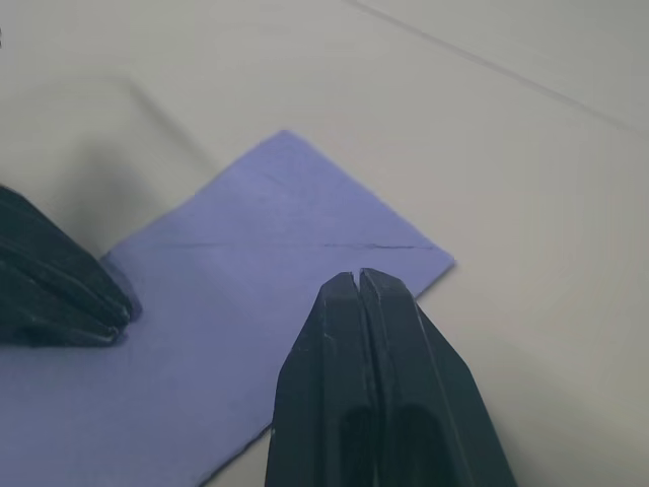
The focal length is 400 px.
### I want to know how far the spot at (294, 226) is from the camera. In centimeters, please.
12.0 cm.

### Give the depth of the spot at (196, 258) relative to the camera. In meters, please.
0.117 m.

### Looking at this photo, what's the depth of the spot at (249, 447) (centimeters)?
8.5 cm.

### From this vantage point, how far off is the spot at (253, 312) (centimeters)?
10.7 cm.

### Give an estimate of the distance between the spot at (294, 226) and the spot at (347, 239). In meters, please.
0.017 m.

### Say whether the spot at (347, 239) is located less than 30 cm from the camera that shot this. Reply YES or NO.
YES.

